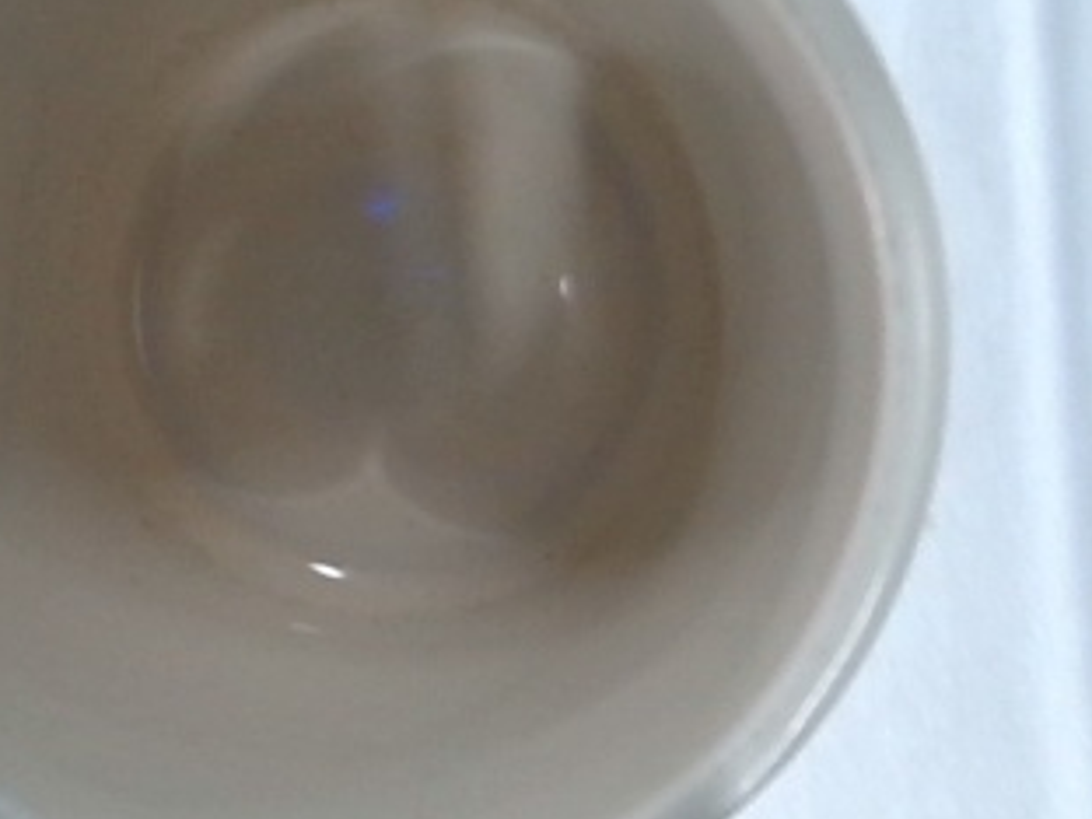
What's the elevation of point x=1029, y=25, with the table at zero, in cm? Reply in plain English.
Its height is 0.0 centimeters.

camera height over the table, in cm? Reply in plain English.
It's 33.3 centimeters up.

